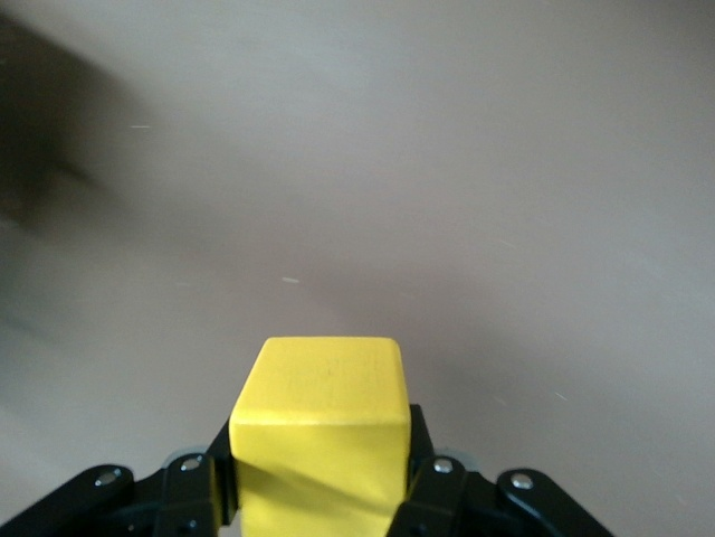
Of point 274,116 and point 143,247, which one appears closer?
point 274,116

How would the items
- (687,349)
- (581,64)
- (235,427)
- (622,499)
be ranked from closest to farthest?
(235,427), (581,64), (687,349), (622,499)

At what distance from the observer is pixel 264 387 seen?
0.131 meters

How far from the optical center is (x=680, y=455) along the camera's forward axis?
0.391 metres

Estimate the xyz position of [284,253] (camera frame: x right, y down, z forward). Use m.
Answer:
(-0.068, -0.015, 0.388)

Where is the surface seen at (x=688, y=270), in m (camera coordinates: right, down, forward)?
(0.273, 0.000, 0.356)

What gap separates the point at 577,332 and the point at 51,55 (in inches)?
20.31

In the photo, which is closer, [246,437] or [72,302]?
[246,437]

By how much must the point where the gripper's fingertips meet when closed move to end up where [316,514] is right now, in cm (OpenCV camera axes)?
(-0.2, 1.0, -4.1)

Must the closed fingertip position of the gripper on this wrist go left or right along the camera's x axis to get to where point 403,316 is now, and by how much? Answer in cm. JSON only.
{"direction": "right", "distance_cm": 5.0}

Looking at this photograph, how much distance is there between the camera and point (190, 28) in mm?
355

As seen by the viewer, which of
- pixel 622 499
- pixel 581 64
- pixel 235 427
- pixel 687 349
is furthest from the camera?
pixel 622 499

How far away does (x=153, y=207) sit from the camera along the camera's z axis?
391 millimetres

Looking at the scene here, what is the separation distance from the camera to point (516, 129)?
0.347 metres

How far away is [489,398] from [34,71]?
50.0cm

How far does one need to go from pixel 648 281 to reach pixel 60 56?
538 millimetres

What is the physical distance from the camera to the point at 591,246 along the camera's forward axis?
0.360m

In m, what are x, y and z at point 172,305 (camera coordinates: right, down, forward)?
(-0.178, 0.034, 0.409)

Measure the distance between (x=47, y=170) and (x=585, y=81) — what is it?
47.0 centimetres

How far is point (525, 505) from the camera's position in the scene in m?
0.097

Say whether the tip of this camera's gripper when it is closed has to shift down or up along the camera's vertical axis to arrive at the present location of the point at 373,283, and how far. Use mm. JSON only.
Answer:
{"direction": "up", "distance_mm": 48}

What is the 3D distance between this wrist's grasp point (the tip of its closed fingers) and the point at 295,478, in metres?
0.044

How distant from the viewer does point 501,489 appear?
0.104 m

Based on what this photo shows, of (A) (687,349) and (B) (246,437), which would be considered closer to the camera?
(B) (246,437)

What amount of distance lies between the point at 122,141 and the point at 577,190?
39.3 centimetres

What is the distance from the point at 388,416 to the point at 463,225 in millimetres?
273

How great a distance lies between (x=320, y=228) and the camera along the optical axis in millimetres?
380
